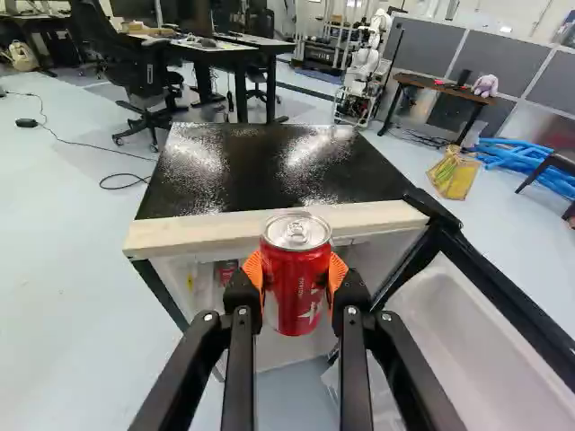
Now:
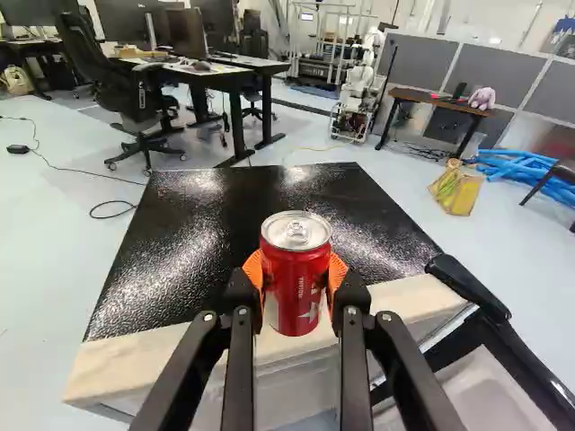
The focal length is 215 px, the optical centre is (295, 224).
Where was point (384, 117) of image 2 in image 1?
[388, 102]
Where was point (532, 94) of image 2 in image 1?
[535, 83]
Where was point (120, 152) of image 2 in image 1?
[127, 128]
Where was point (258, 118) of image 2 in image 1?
[262, 101]
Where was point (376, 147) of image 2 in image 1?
[379, 133]
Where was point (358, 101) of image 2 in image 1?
[363, 84]
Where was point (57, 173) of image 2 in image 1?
[67, 147]
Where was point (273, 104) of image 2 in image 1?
[277, 87]
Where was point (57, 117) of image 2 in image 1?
[62, 93]
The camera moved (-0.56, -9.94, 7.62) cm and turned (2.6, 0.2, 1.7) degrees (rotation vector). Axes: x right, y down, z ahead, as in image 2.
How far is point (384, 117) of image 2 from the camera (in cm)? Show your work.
Match in image 1: (388, 102)
Lens distortion: small
Corrected for the turn = (388, 102) rotated by (-2.6, -0.2, -1.7) degrees = (381, 112)
Disparity in y = 112 − 117 = -5 px, too small to triangulate
Estimated depth ≈ 282.3 cm
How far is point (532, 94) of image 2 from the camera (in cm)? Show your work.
Match in image 1: (535, 83)
Lens distortion: too large to triangulate
Estimated depth ≈ 222.5 cm
